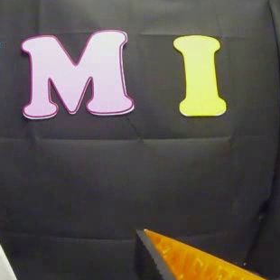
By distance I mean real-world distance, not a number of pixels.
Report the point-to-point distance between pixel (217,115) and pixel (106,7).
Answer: 57.7cm.
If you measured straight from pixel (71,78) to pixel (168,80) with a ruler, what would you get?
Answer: 31.4cm.
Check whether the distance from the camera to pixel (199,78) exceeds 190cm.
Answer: No.
